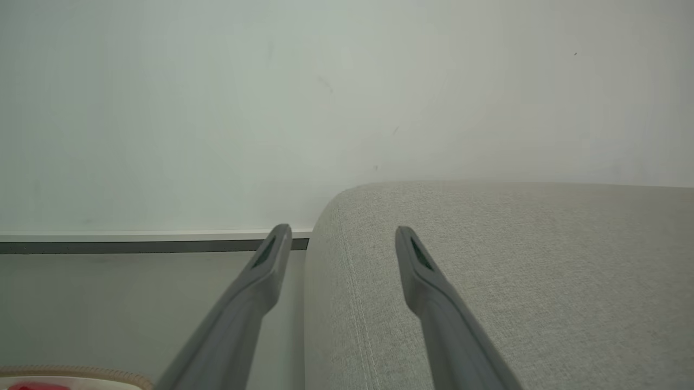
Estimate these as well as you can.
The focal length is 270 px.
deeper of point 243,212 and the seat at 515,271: point 243,212
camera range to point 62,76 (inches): 17.6
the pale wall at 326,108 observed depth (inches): 21.6
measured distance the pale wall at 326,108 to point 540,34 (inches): 18.1
